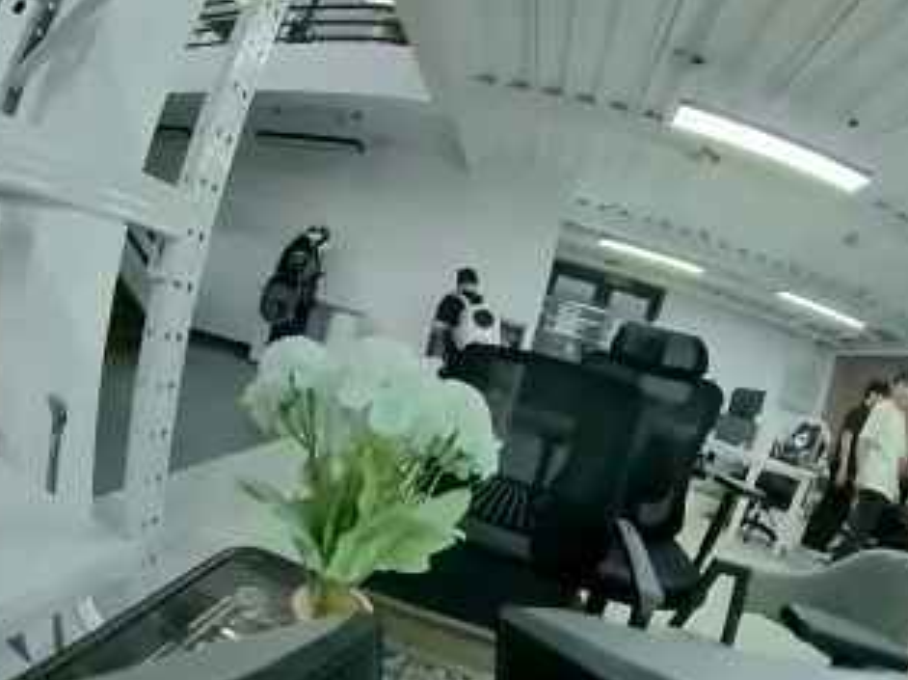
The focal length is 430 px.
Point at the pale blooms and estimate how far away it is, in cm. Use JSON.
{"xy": [371, 415], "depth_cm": 20.3}
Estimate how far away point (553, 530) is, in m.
1.021
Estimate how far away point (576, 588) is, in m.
1.001
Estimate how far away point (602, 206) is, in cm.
394.0
